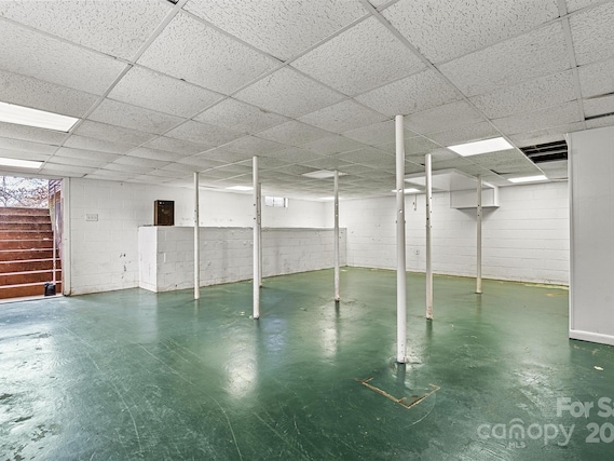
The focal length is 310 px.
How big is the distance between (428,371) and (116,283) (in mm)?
6714

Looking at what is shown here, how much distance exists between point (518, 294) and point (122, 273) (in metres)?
8.21

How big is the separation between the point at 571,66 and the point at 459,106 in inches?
32.2

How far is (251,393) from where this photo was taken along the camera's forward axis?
7.99ft

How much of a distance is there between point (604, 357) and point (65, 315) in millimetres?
6794

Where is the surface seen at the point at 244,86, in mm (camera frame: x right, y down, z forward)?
(-471, -1095, 2414)

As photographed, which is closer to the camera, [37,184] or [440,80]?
[440,80]

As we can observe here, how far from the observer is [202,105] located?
2791mm

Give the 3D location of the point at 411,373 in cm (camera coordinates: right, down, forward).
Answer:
(93, 125, 271)

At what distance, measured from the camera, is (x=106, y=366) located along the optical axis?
3002mm

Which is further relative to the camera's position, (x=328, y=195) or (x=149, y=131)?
(x=328, y=195)

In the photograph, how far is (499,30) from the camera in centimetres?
165

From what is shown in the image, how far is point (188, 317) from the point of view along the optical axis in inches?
182

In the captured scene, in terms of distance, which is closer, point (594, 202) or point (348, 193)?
point (594, 202)

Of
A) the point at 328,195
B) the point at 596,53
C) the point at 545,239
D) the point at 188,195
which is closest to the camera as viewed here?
the point at 596,53

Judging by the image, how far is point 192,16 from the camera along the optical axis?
163 centimetres

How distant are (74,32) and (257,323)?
3485mm

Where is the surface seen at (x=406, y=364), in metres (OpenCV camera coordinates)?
(0.94, 1.25, 2.89)

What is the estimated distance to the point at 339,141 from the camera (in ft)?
12.6

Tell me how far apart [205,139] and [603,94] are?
3.88 meters

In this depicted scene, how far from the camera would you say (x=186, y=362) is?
306 centimetres

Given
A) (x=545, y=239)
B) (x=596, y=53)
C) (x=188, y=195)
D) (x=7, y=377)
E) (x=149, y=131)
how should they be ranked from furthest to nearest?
(x=188, y=195), (x=545, y=239), (x=149, y=131), (x=7, y=377), (x=596, y=53)

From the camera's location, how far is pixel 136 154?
464 cm
